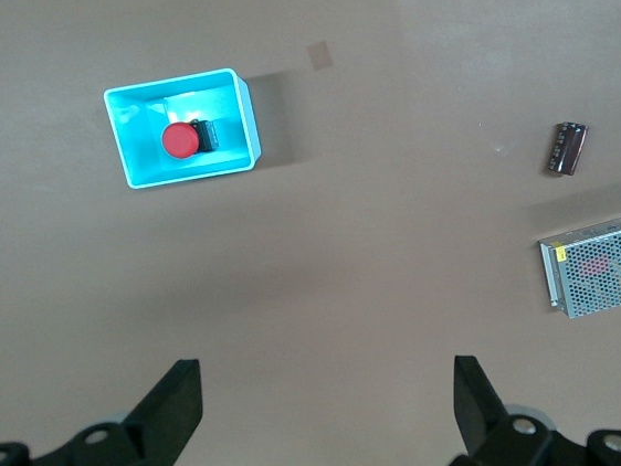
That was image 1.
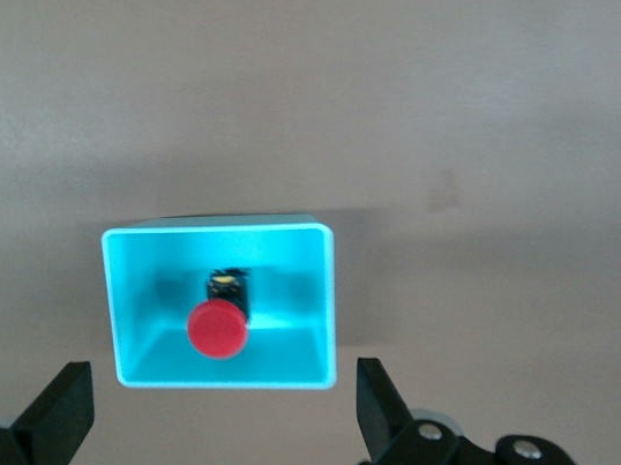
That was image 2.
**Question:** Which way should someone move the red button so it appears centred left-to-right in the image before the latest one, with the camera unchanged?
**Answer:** right

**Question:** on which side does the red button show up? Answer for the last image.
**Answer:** left

